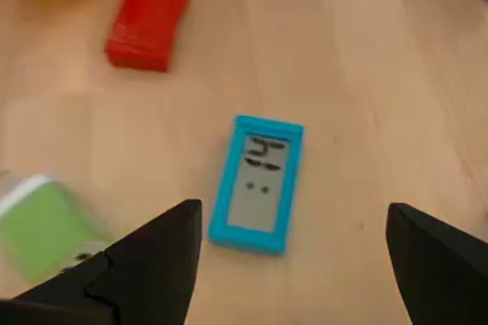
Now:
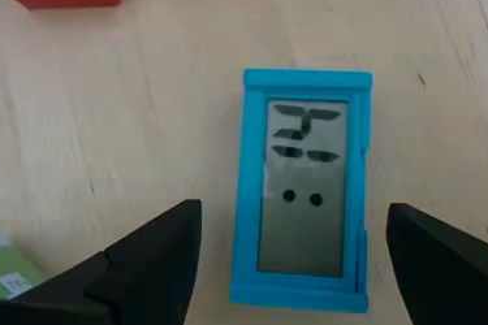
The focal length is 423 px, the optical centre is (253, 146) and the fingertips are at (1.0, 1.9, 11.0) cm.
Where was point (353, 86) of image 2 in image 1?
[294, 131]
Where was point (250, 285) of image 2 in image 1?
[221, 231]
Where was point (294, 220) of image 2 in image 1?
[251, 199]
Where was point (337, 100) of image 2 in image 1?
[284, 138]
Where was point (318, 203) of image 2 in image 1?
[266, 192]
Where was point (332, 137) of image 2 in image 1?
[279, 157]
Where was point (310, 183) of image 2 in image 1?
[263, 181]
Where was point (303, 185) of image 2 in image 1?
[259, 181]
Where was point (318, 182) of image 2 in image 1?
[267, 181]
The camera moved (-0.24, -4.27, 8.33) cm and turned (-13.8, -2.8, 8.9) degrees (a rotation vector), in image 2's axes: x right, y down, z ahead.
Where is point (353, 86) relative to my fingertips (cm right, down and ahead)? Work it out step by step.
Match in image 1: (294, 131)
Lens distortion: small
Without the rotation = (294, 131) rotated by (13.8, 2.8, -8.9) degrees = (306, 18)
Parallax in y = 18 - 86 = -68 px
Pixels from centre = 18 - 146 = -128 px
Depth = (focal length * move down - pixels from centre * move ahead) / parallax = (423 * (-4.27) - (-128) * 8.33) / (-68) = (-1806.21 - (-1066.24)) / (-68) = -739.97 / (-68) = 10.9 cm
Right of the camera = (x - centre x) * depth / focal length = (353 - 253) * 10.9 / 423 = 2.6 cm
Down from the camera = (y - centre y) * depth / focal length = (86 - 146) * 10.9 / 423 = -1.5 cm
Offset = (right, down, depth) - fingertips = (2.6, -1.5, 10.9) - (1.0, 1.9, 11.0) = (1.6, -3.4, -0.1) cm
Between the fingers? no
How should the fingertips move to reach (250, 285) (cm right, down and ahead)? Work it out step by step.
Match in image 1: (221, 231)
Lens distortion: small
Without the rotation = (221, 231) rotated by (13.8, 2.8, -8.9) degrees = (248, 131)
Parallax in y = 131 - 285 = -154 px
Pixels from centre = 131 - 146 = -15 px
Depth = (focal length * move down - pixels from centre * move ahead) / parallax = (423 * (-4.27) - (-15) * 8.33) / (-154) = (-1806.21 - (-124.95)) / (-154) = -1681.26 / (-154) = 10.9 cm
Right of the camera = (x - centre x) * depth / focal length = (250 - 253) * 10.9 / 423 = -0.1 cm
Down from the camera = (y - centre y) * depth / focal length = (285 - 146) * 10.9 / 423 = 3.6 cm
Offset = (right, down, depth) - fingertips = (-0.1, 3.6, 10.9) - (1.0, 1.9, 11.0) = (-1.1, 1.7, -0.1) cm
Between the fingers? maybe
